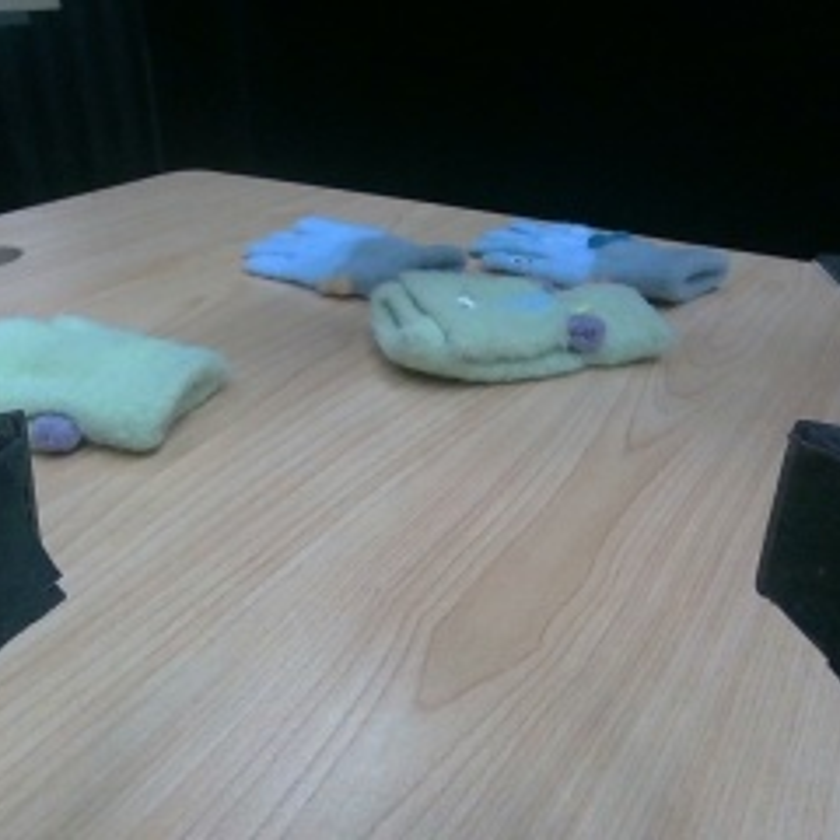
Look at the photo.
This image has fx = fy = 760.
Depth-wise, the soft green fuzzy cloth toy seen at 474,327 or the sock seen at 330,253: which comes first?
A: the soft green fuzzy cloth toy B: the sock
A: the soft green fuzzy cloth toy
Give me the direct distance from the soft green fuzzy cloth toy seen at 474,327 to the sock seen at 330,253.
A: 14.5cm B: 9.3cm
A: 14.5cm
